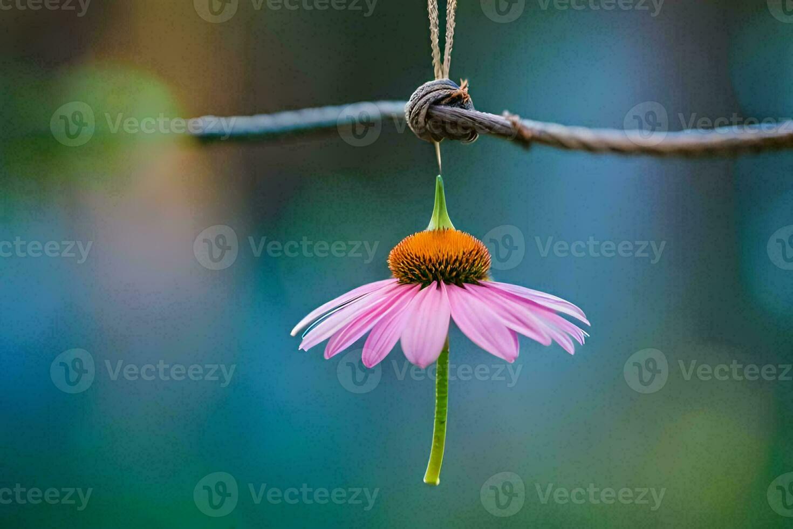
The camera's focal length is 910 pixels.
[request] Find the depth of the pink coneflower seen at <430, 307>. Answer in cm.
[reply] 27.2 centimetres
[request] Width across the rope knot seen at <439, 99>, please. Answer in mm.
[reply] 20 millimetres
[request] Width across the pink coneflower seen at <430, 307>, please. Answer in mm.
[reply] 94 millimetres
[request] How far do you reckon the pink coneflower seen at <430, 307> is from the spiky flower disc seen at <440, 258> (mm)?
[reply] 25 millimetres
